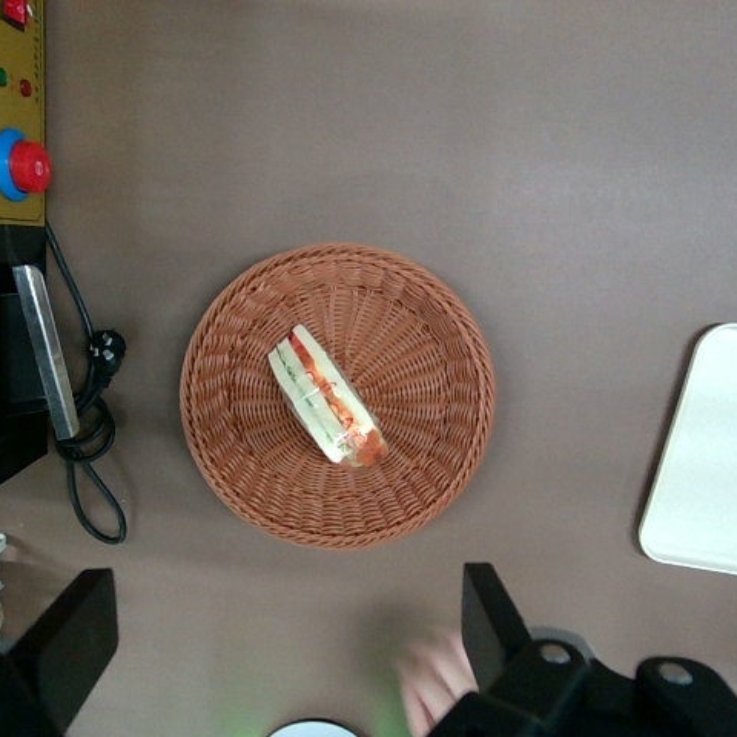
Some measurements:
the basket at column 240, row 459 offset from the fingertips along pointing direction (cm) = 42.2
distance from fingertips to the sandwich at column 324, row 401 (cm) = 35.5
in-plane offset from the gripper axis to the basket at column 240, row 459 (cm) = 11.2 left, 10.2 down
